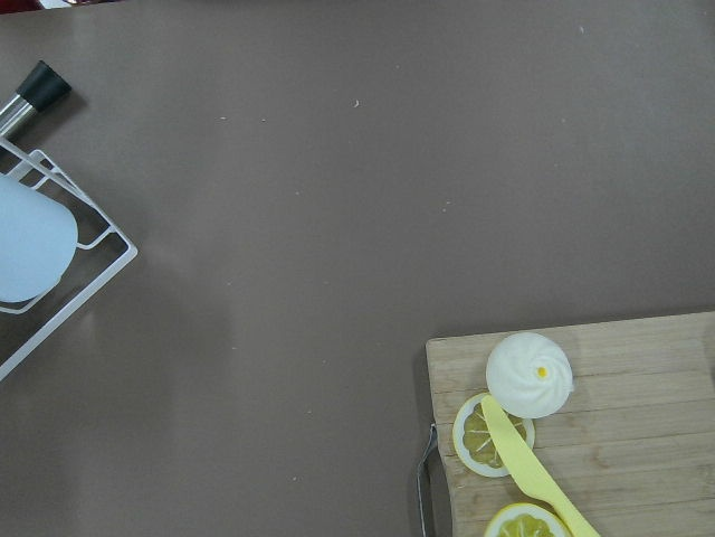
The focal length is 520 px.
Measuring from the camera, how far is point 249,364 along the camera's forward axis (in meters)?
0.404

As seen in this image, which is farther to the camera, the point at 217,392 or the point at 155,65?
the point at 155,65

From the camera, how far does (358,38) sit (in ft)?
1.544

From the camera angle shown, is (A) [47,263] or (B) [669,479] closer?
(A) [47,263]

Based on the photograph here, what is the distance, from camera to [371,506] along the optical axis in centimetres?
37.7

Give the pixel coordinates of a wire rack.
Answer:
(132,252)

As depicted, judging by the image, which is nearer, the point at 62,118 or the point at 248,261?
the point at 248,261

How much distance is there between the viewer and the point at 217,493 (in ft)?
1.251

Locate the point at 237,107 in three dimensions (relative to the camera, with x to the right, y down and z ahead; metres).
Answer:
(-0.106, -0.144, 0.457)

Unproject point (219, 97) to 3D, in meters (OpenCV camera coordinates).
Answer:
(-0.123, -0.154, 0.460)

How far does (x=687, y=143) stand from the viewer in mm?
438

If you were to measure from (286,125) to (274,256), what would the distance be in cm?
11.8

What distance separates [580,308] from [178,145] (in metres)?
0.360

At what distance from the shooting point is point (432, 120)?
44.9 centimetres

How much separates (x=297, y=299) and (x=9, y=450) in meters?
0.246

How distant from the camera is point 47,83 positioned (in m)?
0.445

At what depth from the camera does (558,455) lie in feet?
1.204

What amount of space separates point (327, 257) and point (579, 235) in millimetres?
205

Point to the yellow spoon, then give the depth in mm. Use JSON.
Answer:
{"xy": [534, 471], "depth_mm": 355}
